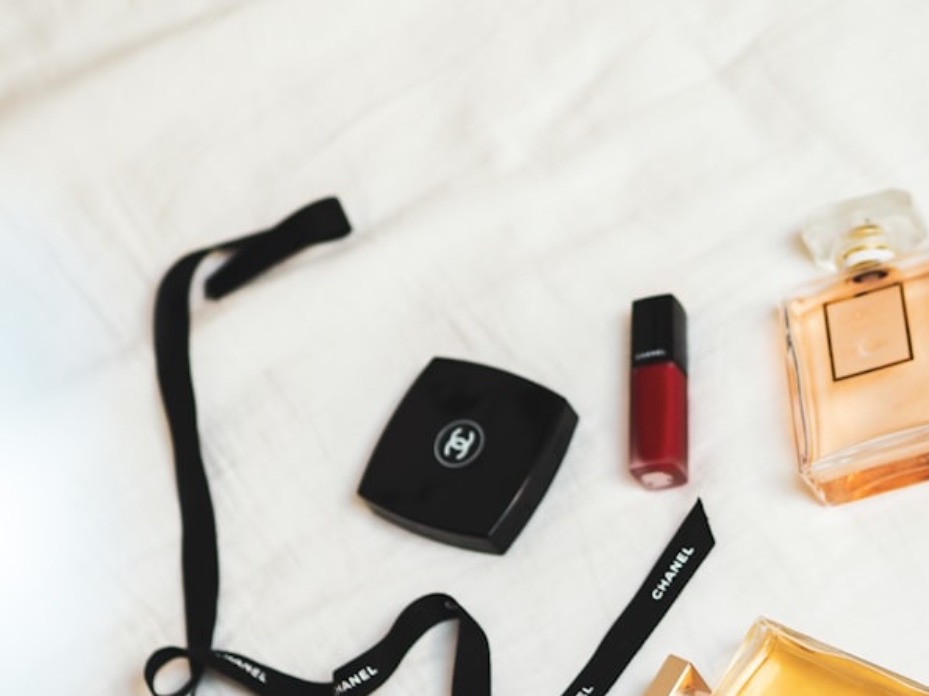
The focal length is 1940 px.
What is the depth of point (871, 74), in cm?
74.2
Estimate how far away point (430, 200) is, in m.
0.77
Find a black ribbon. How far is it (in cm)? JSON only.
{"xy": [418, 612], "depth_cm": 70.6}
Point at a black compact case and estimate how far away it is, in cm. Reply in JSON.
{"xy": [468, 454], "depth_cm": 71.8}
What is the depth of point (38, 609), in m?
0.75
